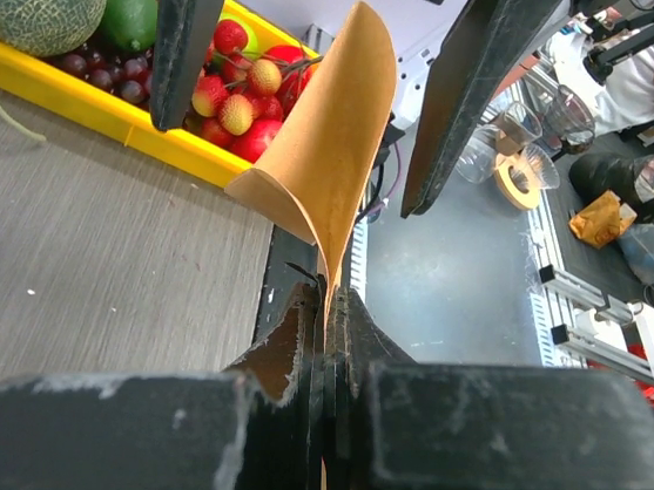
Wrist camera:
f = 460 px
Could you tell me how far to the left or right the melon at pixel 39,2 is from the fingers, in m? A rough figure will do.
My estimate is 0.22m left.
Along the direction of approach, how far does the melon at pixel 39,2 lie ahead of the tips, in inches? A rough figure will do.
Looks like 11in.
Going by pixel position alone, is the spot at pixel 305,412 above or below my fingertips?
The spot at pixel 305,412 appears below the fingertips in the image.
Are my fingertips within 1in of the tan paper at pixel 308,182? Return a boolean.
False
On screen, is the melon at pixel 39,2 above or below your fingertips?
The melon at pixel 39,2 appears above the fingertips in the camera image.
